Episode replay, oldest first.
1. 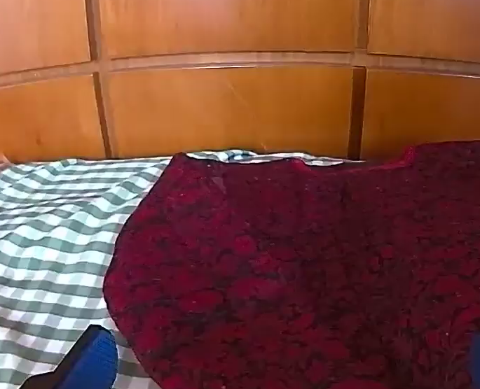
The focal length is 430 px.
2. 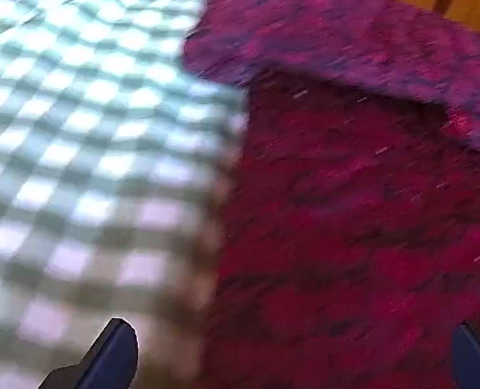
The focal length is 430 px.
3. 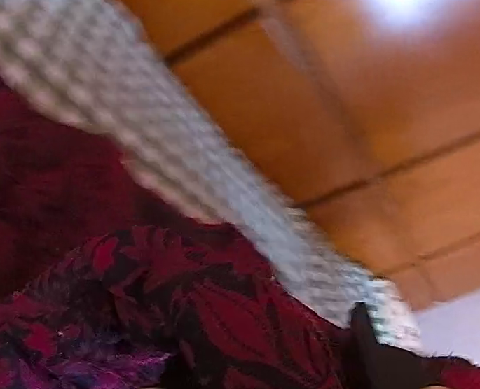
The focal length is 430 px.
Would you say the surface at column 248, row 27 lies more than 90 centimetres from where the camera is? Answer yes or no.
no
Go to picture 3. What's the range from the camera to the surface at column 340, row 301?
71.7 centimetres
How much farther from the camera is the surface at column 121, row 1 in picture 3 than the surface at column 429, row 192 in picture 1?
6.2 centimetres
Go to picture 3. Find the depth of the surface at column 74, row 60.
32.1 centimetres
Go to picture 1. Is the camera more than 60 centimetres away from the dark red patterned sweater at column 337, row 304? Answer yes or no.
no
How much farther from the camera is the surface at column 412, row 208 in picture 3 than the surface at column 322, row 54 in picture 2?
54.3 centimetres
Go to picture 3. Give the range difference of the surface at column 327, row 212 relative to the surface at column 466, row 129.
15.0 centimetres
